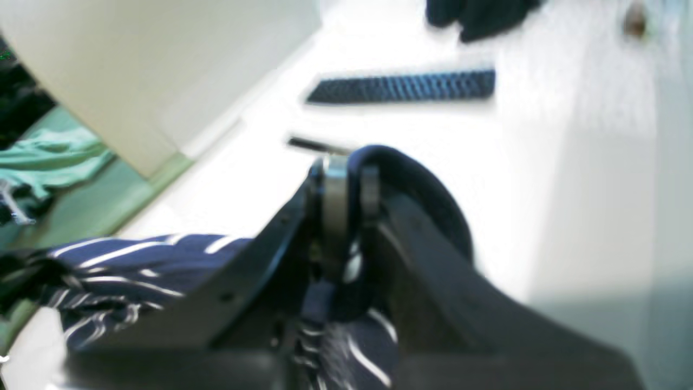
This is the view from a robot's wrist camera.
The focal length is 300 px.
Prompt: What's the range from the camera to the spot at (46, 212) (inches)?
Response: Around 26.0 inches

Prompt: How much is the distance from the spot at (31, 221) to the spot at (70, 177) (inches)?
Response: Around 4.9 inches

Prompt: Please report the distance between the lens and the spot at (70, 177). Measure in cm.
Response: Around 70.9 centimetres

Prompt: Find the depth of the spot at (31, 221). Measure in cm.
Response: Around 64.6 centimetres

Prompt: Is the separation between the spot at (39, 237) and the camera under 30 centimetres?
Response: Nope

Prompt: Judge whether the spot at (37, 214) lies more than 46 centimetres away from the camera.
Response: Yep

